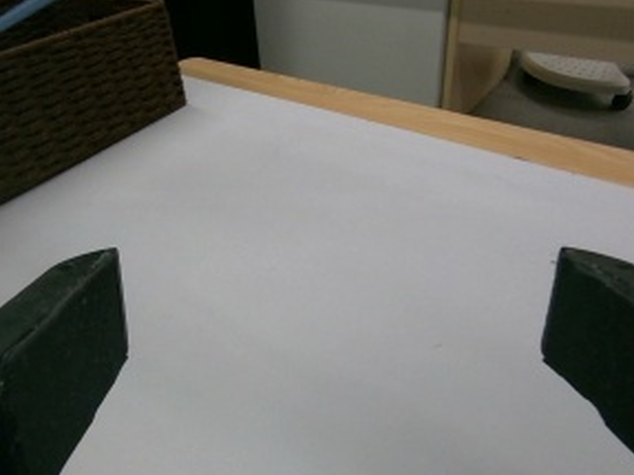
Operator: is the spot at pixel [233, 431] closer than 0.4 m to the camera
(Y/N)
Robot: Y
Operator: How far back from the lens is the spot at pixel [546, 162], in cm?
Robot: 45.2 cm
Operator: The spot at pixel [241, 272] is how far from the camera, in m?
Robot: 0.347 m
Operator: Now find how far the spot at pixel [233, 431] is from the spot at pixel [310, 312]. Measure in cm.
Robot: 9.1 cm
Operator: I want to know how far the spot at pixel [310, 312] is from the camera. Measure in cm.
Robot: 31.3 cm
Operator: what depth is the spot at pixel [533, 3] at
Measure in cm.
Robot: 127.9 cm
